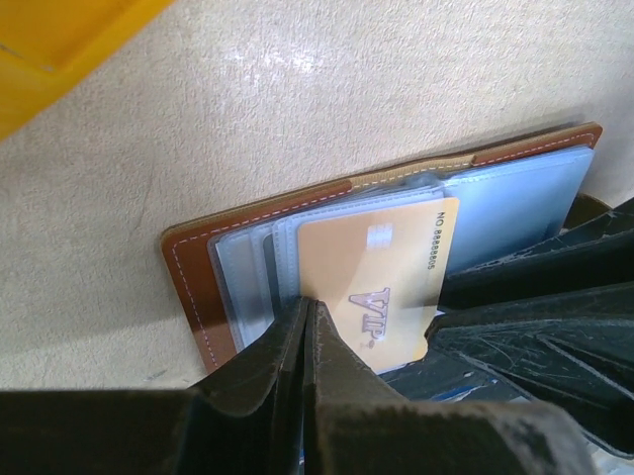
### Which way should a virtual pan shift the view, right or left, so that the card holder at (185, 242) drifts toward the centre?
left

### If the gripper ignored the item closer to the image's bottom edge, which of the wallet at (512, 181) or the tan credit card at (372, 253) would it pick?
the wallet

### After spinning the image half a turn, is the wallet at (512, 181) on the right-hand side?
no

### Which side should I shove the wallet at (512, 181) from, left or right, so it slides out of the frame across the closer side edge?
left

